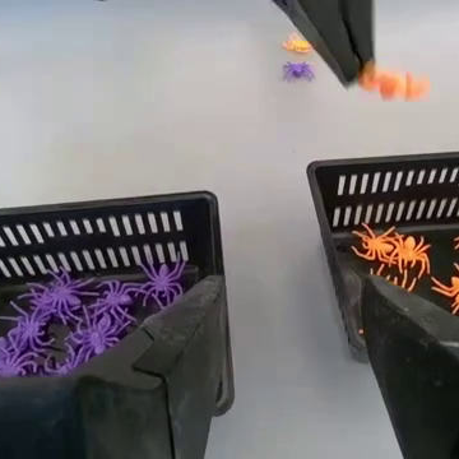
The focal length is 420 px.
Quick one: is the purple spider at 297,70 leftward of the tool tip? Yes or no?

No.

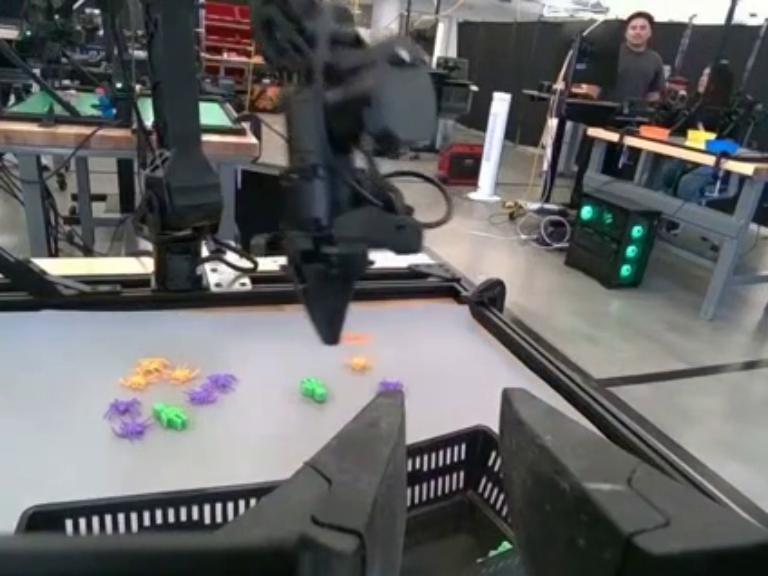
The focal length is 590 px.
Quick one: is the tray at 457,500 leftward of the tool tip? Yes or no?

No.

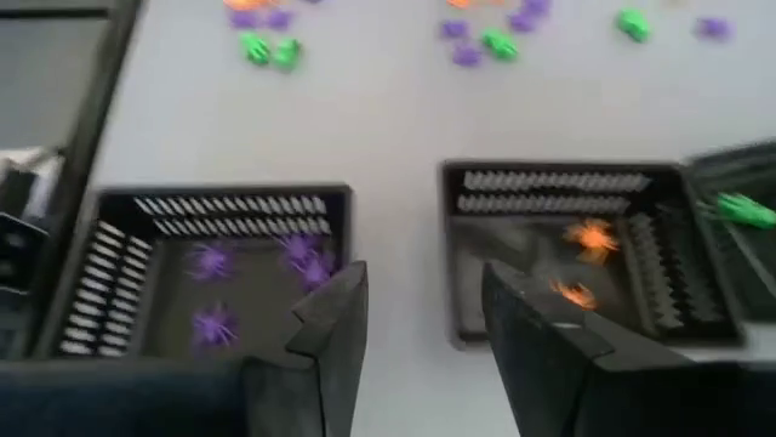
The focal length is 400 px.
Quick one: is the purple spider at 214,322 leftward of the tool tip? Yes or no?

Yes.

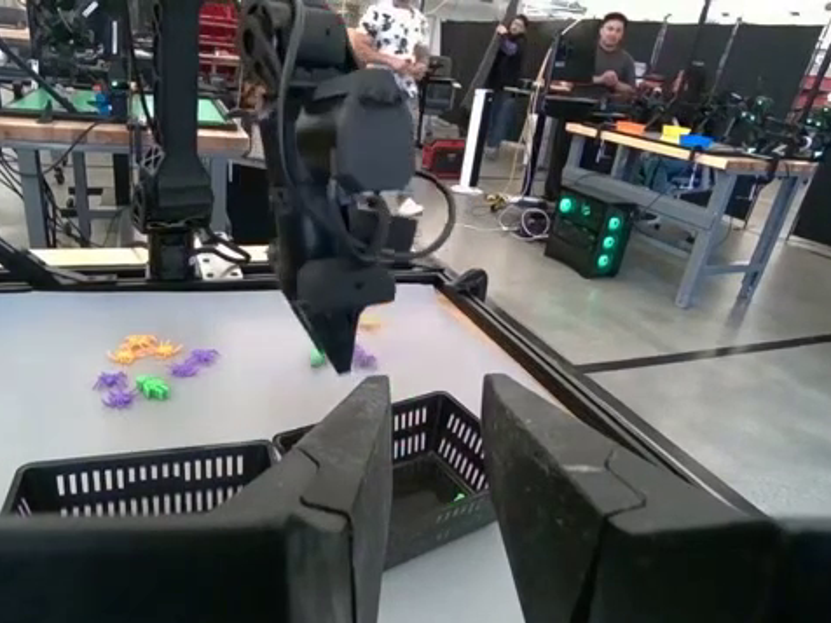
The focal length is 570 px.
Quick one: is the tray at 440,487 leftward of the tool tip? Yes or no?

No.

